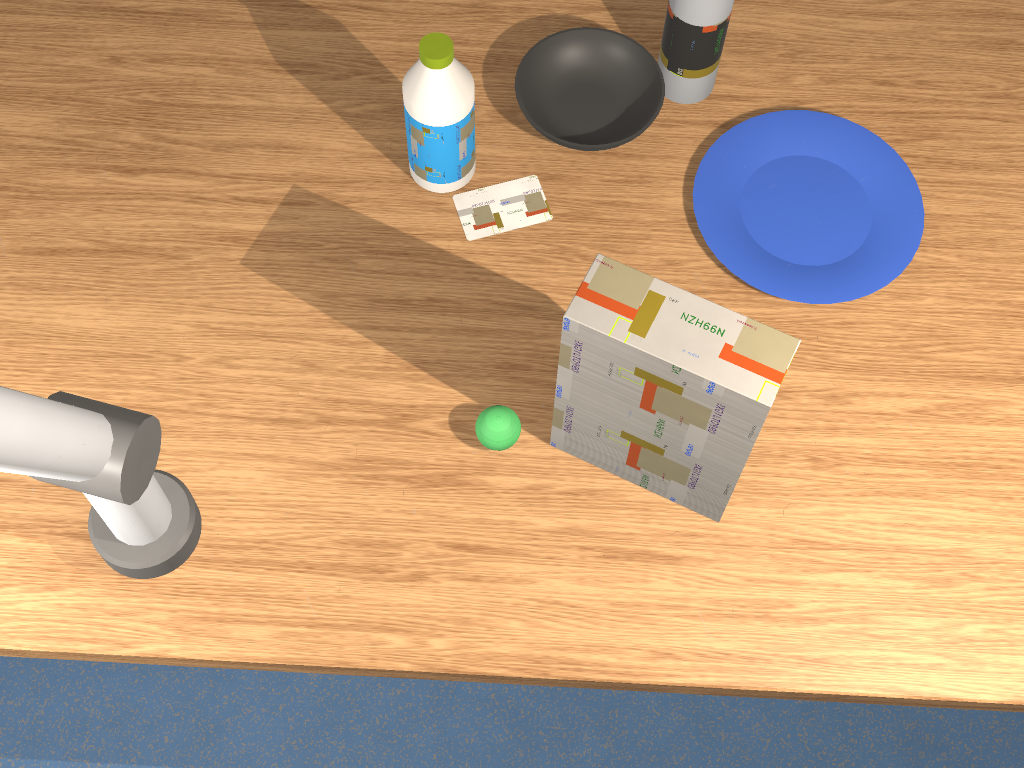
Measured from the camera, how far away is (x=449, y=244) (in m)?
1.265

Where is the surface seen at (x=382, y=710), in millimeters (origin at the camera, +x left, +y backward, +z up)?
(191, -1964, -481)

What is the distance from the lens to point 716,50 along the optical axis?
1.280m

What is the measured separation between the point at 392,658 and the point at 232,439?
244 mm

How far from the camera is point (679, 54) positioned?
128.1 cm

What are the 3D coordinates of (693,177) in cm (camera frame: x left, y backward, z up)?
(-17.7, -130.3, 20.2)

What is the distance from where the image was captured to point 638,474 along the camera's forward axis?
1139 millimetres

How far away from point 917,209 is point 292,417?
62.2 centimetres

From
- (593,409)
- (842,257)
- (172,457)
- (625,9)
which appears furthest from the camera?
(625,9)

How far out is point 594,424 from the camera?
43.12 inches

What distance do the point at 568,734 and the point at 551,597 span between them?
90.4cm

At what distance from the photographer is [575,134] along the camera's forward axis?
1.318 meters

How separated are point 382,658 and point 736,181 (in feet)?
1.866

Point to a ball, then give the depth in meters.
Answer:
[498, 427], 1.140 meters

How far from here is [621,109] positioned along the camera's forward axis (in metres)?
1.333

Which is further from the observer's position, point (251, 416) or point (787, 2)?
point (787, 2)

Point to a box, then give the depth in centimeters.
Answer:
[664,385], 98.1 centimeters

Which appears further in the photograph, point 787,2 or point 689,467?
point 787,2

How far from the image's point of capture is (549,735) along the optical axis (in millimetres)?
1952
